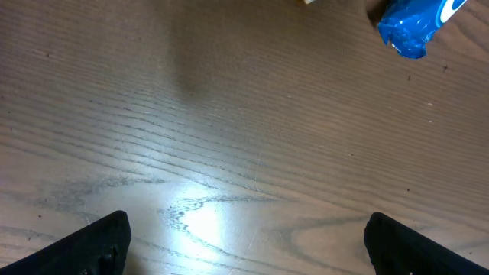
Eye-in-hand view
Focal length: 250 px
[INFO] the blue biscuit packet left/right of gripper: Right
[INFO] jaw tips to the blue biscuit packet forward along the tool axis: 133 millimetres
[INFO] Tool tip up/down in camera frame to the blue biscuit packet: Up
